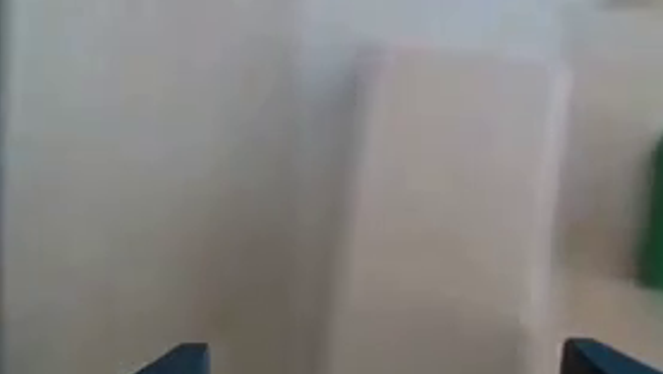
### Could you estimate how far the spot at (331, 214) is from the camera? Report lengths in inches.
The depth is 5.0 inches.

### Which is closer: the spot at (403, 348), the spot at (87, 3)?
The spot at (403, 348).

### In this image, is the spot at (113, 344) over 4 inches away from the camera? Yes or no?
Yes

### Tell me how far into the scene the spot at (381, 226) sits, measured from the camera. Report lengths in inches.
I'd say 4.5 inches.

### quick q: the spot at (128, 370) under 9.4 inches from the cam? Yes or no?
Yes

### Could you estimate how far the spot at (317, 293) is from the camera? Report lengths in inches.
4.9 inches from the camera.

